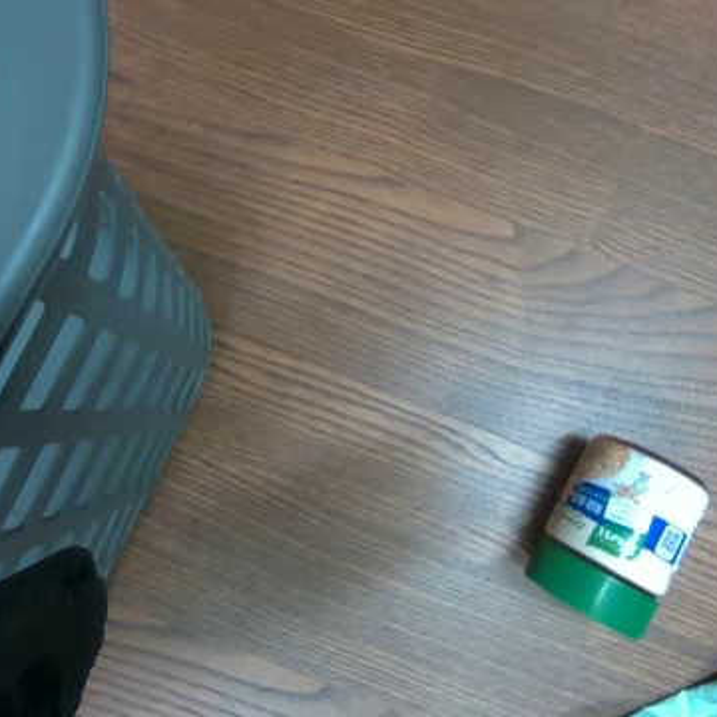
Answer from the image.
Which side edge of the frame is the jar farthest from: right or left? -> left
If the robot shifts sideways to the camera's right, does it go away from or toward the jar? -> toward
